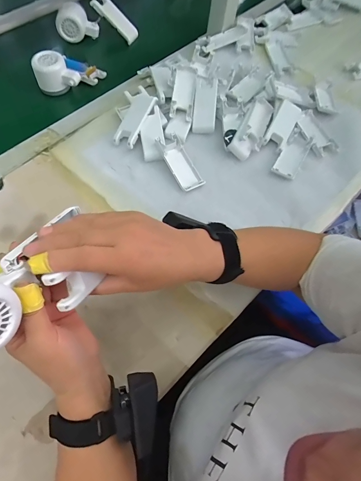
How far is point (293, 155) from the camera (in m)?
0.497
